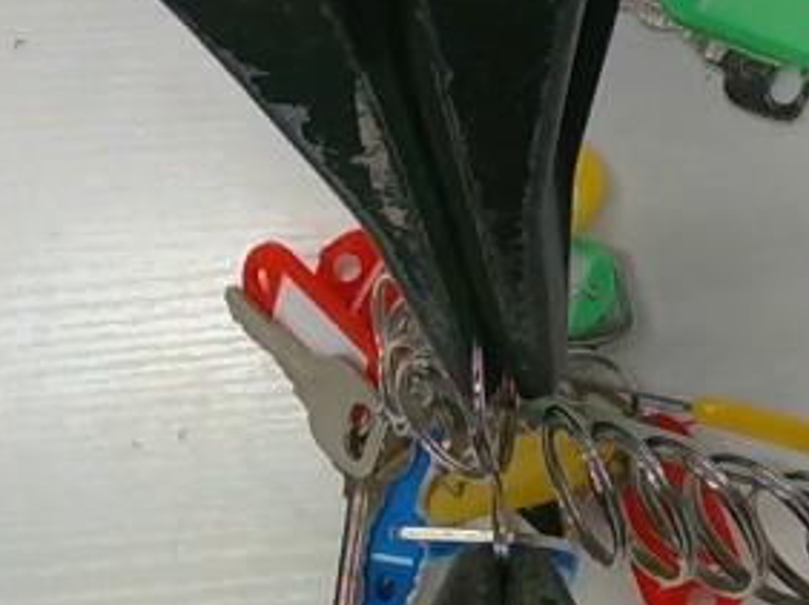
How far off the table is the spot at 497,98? 14.8 centimeters
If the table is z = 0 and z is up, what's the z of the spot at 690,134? 0.0 centimeters
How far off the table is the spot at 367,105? 14.2 centimeters
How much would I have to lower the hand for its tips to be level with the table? 8.9 centimeters
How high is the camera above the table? 23.9 centimeters
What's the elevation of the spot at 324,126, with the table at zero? 13.9 centimeters
